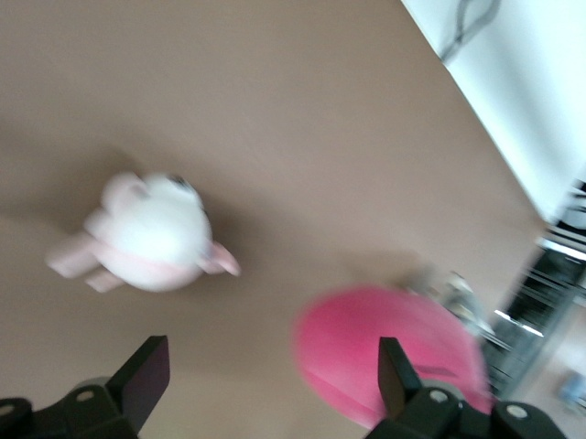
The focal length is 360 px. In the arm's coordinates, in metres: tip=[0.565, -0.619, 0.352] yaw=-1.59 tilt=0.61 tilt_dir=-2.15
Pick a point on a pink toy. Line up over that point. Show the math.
Pink toy: pixel (149, 237)
Where the gripper would land: (172, 222)
Offset right in the image ≈ -0.021 m
Offset up in the image ≈ -0.010 m
Image right, in the arm's axes = (cos(yaw), sin(yaw)) = (cos(-1.59), sin(-1.59)) = (-0.019, -1.000)
Image up, in the arm's axes = (-sin(yaw), cos(yaw)) = (1.000, -0.019)
Move = offset right × image right + offset up × image up = -0.021 × (-0.019, -1.000) + (-0.010) × (1.000, -0.019) = (-0.010, 0.021) m
New position = tip + move = (0.565, -0.619) + (-0.010, 0.021) = (0.555, -0.598) m
Length of the move = √((-0.010)² + 0.021²) = 0.023 m
Lined up already (within 0.02 m)? 0.023 ≥ 0.02, so no
